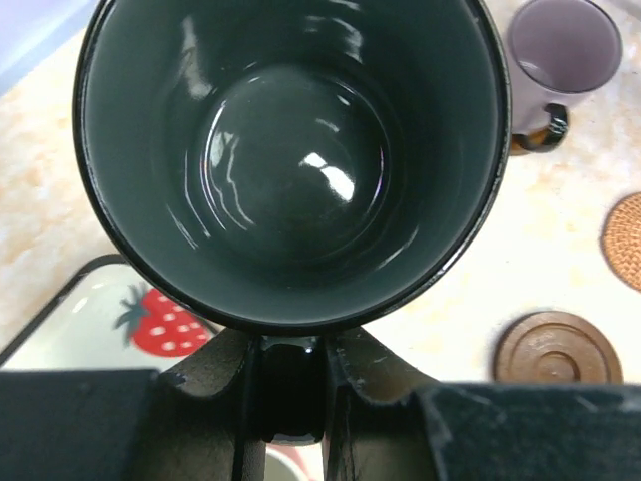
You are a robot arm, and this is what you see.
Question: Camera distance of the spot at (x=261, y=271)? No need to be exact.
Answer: 12 centimeters.

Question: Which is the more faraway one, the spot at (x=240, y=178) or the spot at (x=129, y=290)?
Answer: The spot at (x=129, y=290).

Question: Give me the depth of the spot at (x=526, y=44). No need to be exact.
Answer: 39 centimeters.

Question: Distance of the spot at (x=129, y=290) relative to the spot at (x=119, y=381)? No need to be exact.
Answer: 38 centimeters.

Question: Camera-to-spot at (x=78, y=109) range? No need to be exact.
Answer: 9 centimeters.

